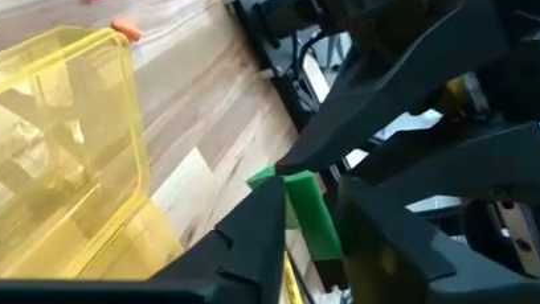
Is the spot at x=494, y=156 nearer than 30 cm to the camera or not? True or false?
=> true
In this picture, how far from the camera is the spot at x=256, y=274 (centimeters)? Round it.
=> 6 cm or so.
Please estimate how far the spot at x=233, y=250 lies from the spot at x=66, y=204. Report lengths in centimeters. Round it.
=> Approximately 25 cm.
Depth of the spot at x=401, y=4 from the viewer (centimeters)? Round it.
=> Roughly 16 cm.
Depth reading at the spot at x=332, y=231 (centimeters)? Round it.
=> Roughly 11 cm.
